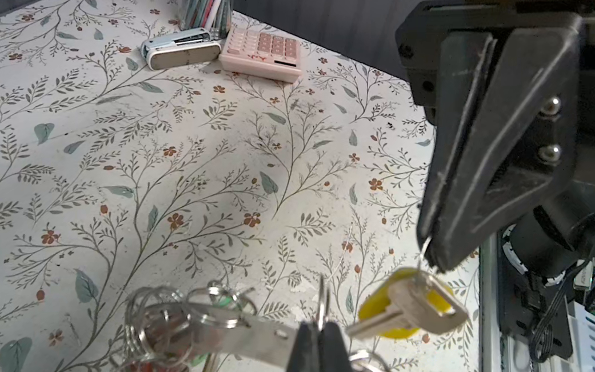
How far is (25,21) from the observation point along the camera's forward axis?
0.54m

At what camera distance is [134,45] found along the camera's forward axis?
563mm

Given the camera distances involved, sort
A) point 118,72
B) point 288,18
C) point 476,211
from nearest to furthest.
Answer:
point 476,211 → point 118,72 → point 288,18

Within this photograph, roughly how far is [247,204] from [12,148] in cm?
25.0

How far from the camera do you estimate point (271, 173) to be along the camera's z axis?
0.46 meters

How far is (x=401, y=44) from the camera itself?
16.7cm

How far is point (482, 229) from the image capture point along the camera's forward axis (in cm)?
13.1

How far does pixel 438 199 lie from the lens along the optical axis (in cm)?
12.3

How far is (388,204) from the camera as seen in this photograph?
18.48 inches

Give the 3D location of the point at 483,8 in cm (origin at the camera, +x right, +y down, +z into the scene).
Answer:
(7.6, -6.7, 14.4)

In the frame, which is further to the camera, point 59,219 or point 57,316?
point 59,219

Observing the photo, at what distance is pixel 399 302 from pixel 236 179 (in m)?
0.33

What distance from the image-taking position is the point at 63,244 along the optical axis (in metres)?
0.37

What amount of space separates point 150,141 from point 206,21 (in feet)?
0.76

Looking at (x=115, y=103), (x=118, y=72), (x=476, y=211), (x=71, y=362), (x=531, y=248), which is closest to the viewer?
(x=476, y=211)

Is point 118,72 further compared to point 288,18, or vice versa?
point 288,18

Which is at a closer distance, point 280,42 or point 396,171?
point 396,171

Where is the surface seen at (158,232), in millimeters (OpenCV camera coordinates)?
(-133, 39, 390)

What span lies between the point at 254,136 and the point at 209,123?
0.196 feet

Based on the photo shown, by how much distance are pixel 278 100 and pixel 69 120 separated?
25.8 cm

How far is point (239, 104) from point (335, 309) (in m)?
0.28

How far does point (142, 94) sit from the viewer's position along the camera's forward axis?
0.50 meters

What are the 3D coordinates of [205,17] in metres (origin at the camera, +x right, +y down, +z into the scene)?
(-0.144, -0.248, 0.581)
